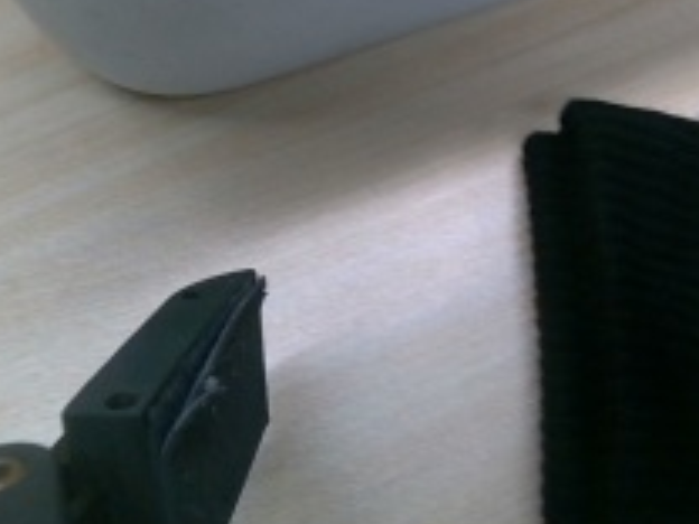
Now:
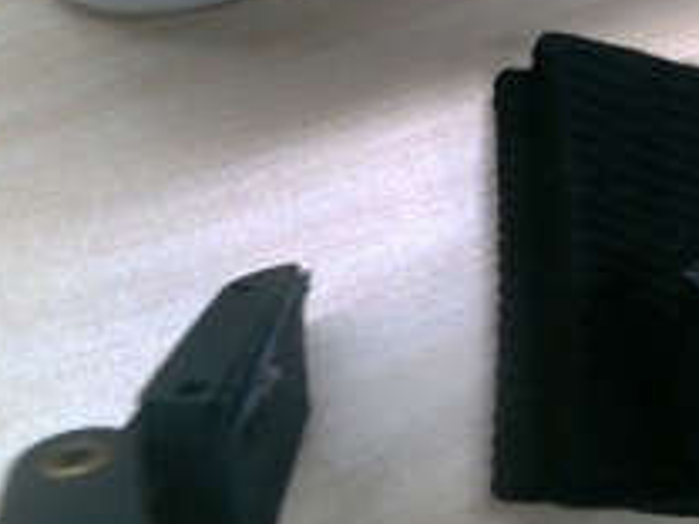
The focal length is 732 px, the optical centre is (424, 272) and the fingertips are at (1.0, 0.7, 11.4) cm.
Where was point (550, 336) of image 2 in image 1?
[590, 387]
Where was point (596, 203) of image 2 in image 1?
[630, 258]
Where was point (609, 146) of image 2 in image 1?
[637, 202]
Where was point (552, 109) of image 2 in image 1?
[582, 170]
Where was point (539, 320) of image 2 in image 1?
[580, 373]
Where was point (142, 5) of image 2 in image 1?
[178, 86]
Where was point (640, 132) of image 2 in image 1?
[664, 187]
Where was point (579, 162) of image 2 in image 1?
[611, 220]
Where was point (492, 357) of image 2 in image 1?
[535, 409]
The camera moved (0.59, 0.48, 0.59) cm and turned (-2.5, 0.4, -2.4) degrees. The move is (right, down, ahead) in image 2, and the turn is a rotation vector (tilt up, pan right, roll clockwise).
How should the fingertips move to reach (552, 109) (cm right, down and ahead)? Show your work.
In image 1: (582, 170)
Lens distortion: small
Corrected for the turn = (582, 170) rotated by (2.5, -0.4, 2.4) degrees = (583, 144)
Shift in y = 144 - 109 = 35 px
Pixels from centre = 144 - 272 = -128 px
Depth = (focal length · move down - pixels from centre · move ahead) / shift = (732 · 0.48 - (-128) · 0.59) / 35 = (351.36 - (-75.52)) / 35 = 426.88 / 35 = 12.2 cm
Right of the camera = (x - centre x) · depth / focal length = (552 - 424) · 12.2 / 732 = 2.1 cm
Down from the camera = (y - centre y) · depth / focal length = (109 - 272) · 12.2 / 732 = -2.7 cm
From the fingertips = (right, down, depth) - fingertips = (2.1, -2.7, 12.2) - (1.0, 0.7, 11.4) = (1.1, -3.4, 0.8) cm
Would the fingertips close on that exact spot? no
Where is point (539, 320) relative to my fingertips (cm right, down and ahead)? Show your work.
In image 1: (580, 373)
Lens distortion: small
Corrected for the turn = (580, 373) rotated by (2.5, -0.4, 2.4) degrees = (570, 347)
Shift in x = 570 - 539 = 31 px
Pixels from centre = 570 - 424 = 146 px
Depth = (focal length · move right - pixels from centre · move ahead) / shift = (732 · 0.59 - 146 · 0.59) / 31 = (431.88 - 86.14) / 31 = 345.74 / 31 = 11.2 cm
Right of the camera = (x - centre x) · depth / focal length = (539 - 424) · 11.2 / 732 = 1.8 cm
Down from the camera = (y - centre y) · depth / focal length = (320 - 272) · 11.2 / 732 = 0.7 cm
From the fingertips = (right, down, depth) - fingertips = (1.8, 0.7, 11.2) - (1.0, 0.7, 11.4) = (0.8, 0.0, -0.2) cm
Would the fingertips close on that exact spot? yes
